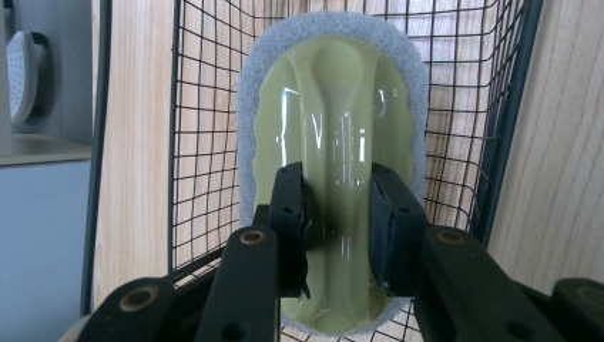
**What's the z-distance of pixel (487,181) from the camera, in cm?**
9.6

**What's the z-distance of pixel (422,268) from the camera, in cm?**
7.5

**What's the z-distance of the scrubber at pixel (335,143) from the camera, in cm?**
9.2

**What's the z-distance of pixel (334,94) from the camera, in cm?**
9.2

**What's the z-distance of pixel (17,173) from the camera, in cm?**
104.6

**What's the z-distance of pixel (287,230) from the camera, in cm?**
7.7

